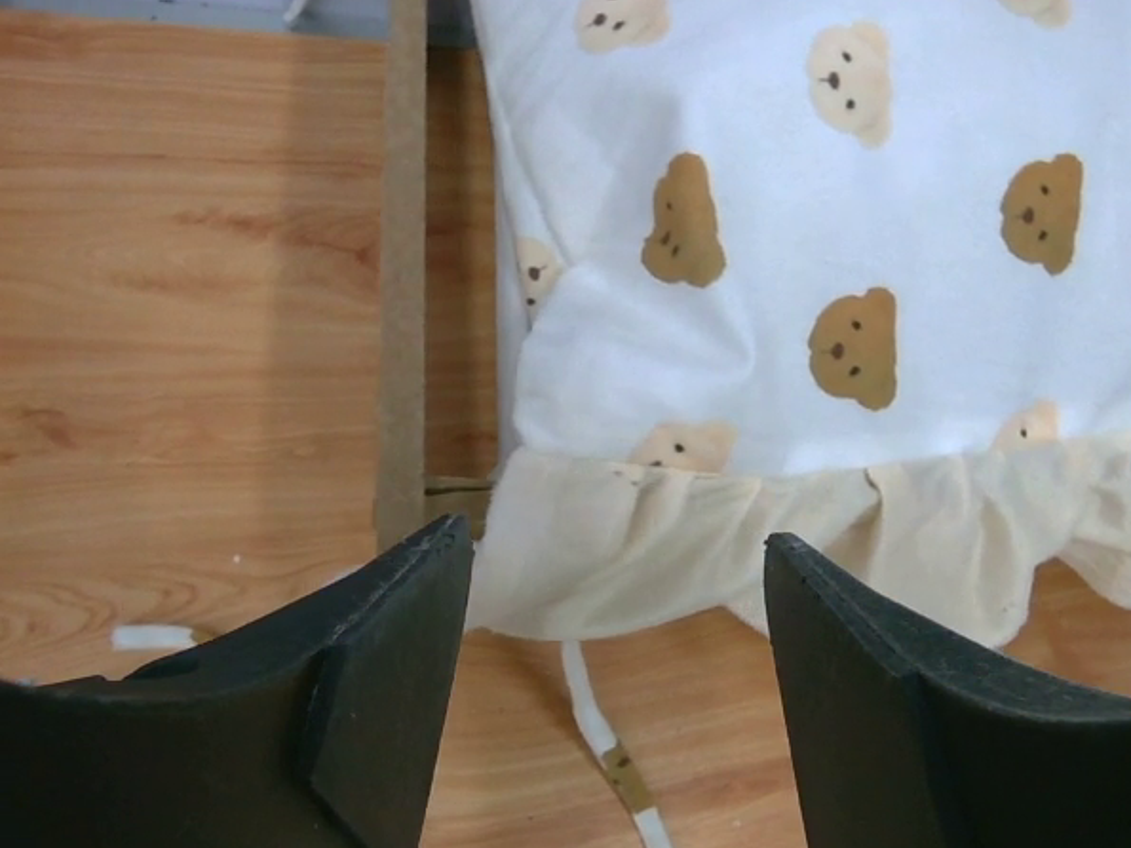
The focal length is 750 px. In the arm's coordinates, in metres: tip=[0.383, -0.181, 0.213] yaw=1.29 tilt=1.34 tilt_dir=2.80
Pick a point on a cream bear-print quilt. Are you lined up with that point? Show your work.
Cream bear-print quilt: pixel (829, 232)
Going straight down, the gripper lands at: (546, 635)
Offset right in the picture ≈ 0.071 m
Offset up in the picture ≈ 0.116 m
Picture right, in the arm's axes = (cos(yaw), sin(yaw)) = (cos(1.29), sin(1.29)) = (0.277, 0.961)
Picture up, in the arm's axes = (-sin(yaw), cos(yaw)) = (-0.961, 0.277)
Move = offset right × picture right + offset up × picture up = 0.071 × (0.277, 0.961) + 0.116 × (-0.961, 0.277) = (-0.092, 0.100) m
New position = tip + move = (0.383, -0.181) + (-0.092, 0.100) = (0.291, -0.081) m
Distance to move = √((-0.092)² + 0.100²) = 0.136 m
Lined up (within 0.02 m)? 0.136 ≥ 0.02, so no
